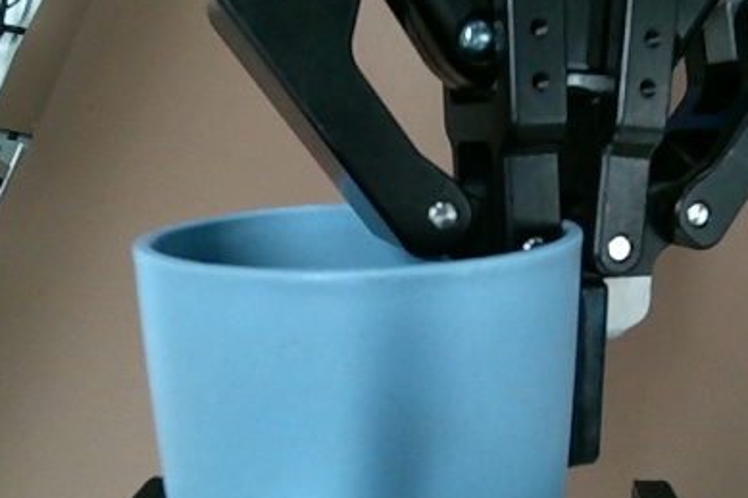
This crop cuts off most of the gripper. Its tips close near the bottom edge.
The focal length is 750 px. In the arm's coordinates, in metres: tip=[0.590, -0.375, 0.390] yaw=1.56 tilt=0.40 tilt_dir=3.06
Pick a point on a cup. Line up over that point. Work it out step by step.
Cup: at (358, 435)
Spot straight below the gripper: (414, 493)
Offset right in the image ≈ -0.006 m
Offset up in the image ≈ 0.012 m
Image right, in the arm's axes = (cos(yaw), sin(yaw)) = (cos(1.56), sin(1.56)) = (0.011, 1.000)
Image up, in the arm's axes = (-sin(yaw), cos(yaw)) = (-1.000, 0.011)
Move = offset right × image right + offset up × image up = -0.006 × (0.011, 1.000) + 0.012 × (-1.000, 0.011) = (-0.012, -0.006) m
Target = tip + move = (0.590, -0.375) + (-0.012, -0.006) = (0.578, -0.381) m
Length of the move = √((-0.012)² + (-0.006)²) = 0.013 m
Lined up before moving (within 0.02 m)? 0.013 < 0.02, so yes
